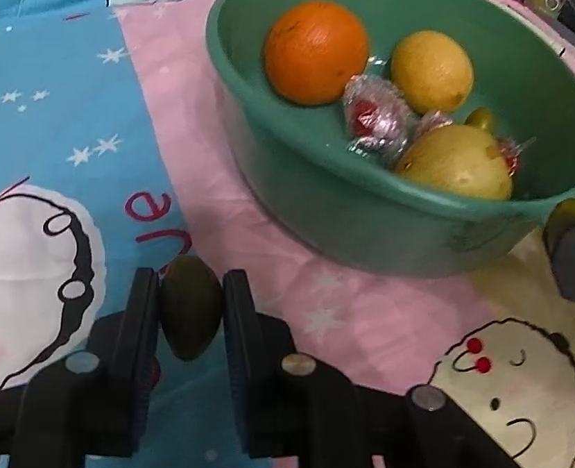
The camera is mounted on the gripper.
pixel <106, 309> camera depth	16.4 cm
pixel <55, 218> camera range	18.5 cm
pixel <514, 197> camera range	20.4 cm
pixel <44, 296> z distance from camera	16.1 cm
